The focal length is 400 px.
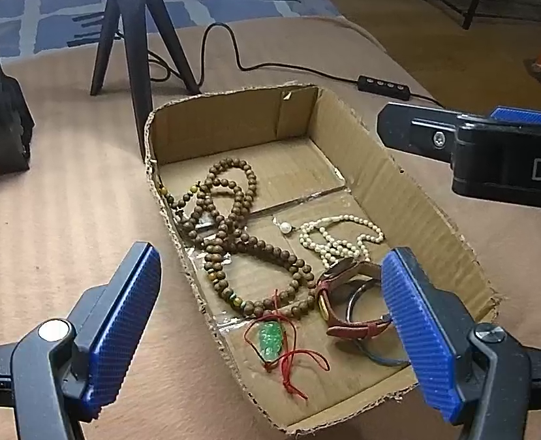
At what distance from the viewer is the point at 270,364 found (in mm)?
250

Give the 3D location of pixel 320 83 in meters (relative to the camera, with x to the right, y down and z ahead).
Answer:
(0.062, -0.166, 0.473)

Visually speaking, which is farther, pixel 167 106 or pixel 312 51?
pixel 312 51

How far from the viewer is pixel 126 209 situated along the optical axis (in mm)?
319

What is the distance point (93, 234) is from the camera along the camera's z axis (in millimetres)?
299

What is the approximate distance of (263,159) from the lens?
1.202 ft

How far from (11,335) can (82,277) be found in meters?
0.073

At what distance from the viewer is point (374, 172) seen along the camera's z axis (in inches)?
12.81

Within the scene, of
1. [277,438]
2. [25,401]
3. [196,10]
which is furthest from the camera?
[196,10]

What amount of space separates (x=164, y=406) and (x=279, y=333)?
89 millimetres

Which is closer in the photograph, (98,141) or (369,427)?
(369,427)

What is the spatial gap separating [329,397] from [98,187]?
0.249 meters

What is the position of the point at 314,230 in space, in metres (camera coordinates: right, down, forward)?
(0.036, 0.008, 0.326)

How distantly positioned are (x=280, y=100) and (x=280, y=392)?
24.6 cm

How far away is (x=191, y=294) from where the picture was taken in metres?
0.282

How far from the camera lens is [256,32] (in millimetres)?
539

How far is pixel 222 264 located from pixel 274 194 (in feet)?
0.294

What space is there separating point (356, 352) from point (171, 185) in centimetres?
19.8

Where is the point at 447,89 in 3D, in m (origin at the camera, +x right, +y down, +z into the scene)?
(0.581, -0.405, 1.172)

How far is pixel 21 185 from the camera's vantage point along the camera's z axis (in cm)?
31.5

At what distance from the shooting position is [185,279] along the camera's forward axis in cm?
28.9

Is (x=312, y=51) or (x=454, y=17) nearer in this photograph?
(x=312, y=51)

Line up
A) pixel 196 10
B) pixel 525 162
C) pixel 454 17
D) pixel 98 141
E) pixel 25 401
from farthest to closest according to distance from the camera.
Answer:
pixel 454 17 > pixel 196 10 > pixel 98 141 > pixel 525 162 > pixel 25 401
